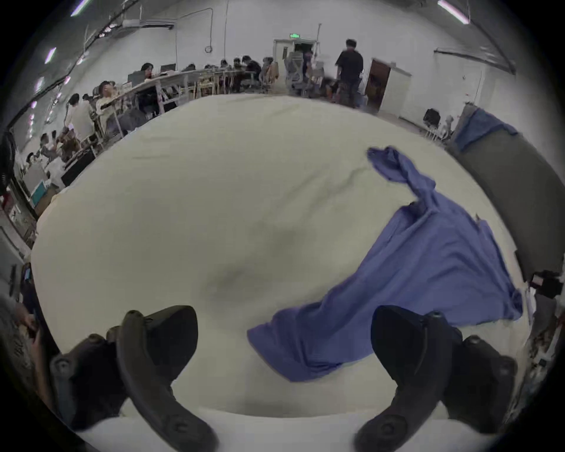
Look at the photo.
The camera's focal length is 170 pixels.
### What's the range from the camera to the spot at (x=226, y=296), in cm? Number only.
15.3

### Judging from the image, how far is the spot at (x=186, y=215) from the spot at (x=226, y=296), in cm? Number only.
13.4

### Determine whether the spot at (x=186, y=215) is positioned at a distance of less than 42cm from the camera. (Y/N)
Y.

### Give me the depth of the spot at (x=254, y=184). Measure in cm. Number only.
26.6

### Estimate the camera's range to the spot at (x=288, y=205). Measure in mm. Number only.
241

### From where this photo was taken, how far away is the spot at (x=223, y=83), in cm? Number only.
338.0

